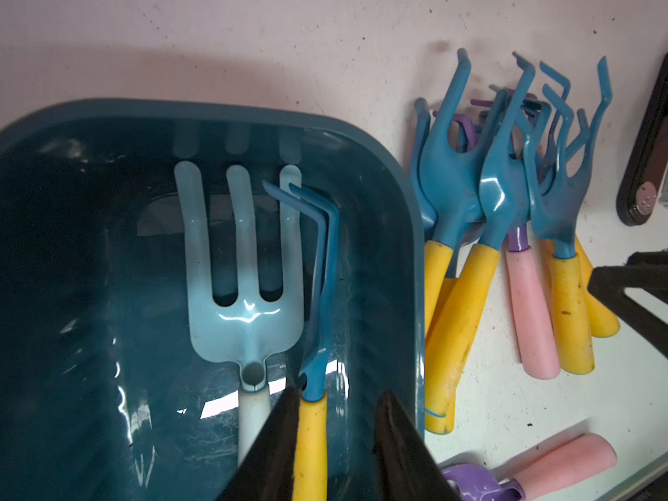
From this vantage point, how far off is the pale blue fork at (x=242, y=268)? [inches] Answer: 6.0
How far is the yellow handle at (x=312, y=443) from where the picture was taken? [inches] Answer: 6.3
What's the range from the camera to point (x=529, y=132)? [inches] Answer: 7.0
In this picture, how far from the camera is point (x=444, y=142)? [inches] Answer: 6.7
